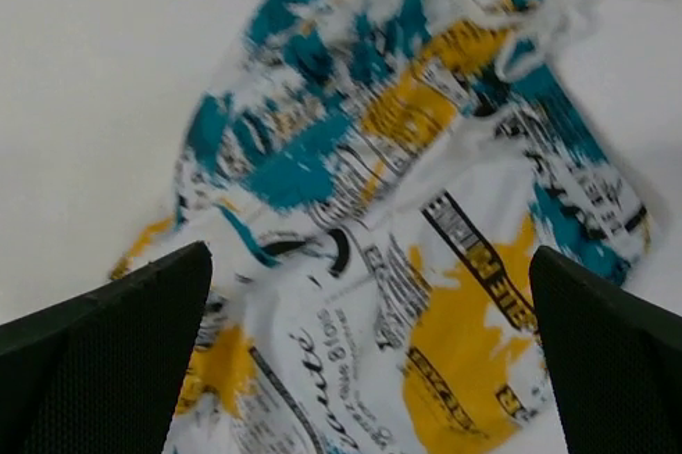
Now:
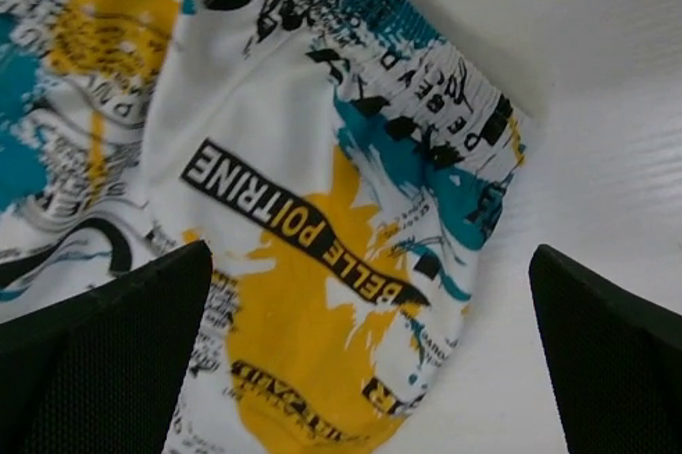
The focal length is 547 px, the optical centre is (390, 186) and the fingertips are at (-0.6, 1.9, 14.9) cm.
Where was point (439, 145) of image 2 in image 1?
[594, 228]
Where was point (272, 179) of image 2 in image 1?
[476, 227]
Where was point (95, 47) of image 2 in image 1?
[395, 123]
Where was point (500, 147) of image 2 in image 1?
[635, 236]
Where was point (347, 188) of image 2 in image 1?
[528, 245]
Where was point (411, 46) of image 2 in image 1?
[590, 163]
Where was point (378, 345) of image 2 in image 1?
[514, 361]
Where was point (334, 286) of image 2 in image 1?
[492, 311]
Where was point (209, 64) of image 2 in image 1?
[458, 147]
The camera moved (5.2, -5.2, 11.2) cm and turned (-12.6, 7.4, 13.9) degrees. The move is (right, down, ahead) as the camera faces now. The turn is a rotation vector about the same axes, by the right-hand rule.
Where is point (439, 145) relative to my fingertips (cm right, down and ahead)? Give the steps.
Same point in image 1: (594, 228)
Lens distortion: small
Corrected for the turn = (594, 228) rotated by (12.6, -7.4, -13.9) degrees = (509, 68)
Disparity in y = 68 - 145 = -77 px
Pixels from centre = 68 - 186 = -118 px
Depth = (focal length * move down - pixels from centre * move ahead) / disparity = (547 * (-5.2) - (-118) * 11.2) / (-77) = (-2844.4 - (-1321.6)) / (-77) = -1522.8 / (-77) = 19.8 cm
Right of the camera = (x - centre x) * depth / focal length = (439 - 390) * 19.8 / 547 = 1.8 cm
Down from the camera = (y - centre y) * depth / focal length = (145 - 186) * 19.8 / 547 = -1.5 cm
Offset = (right, down, depth) - fingertips = (1.8, -1.5, 19.8) - (-0.6, 1.9, 14.9) = (2.4, -3.4, 4.9) cm
Between the fingers? no
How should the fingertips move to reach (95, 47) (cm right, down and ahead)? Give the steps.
Same point in image 1: (395, 123)
Lens distortion: small
Corrected for the turn = (395, 123) rotated by (12.6, -7.4, -13.9) degrees = (291, 5)
Disparity in x = 291 - 95 = 196 px
Pixels from centre = 291 - 390 = -99 px
Depth = (focal length * move right - pixels from centre * move ahead) / disparity = (547 * 5.2 - (-99) * 11.2) / 196 = (2844.4 - (-1108.8)) / 196 = 3953.2 / 196 = 20.2 cm
Right of the camera = (x - centre x) * depth / focal length = (95 - 390) * 20.2 / 547 = -10.9 cm
Down from the camera = (y - centre y) * depth / focal length = (47 - 186) * 20.2 / 547 = -5.1 cm
Offset = (right, down, depth) - fingertips = (-10.9, -5.1, 20.2) - (-0.6, 1.9, 14.9) = (-10.3, -7.0, 5.3) cm
Between the fingers? no
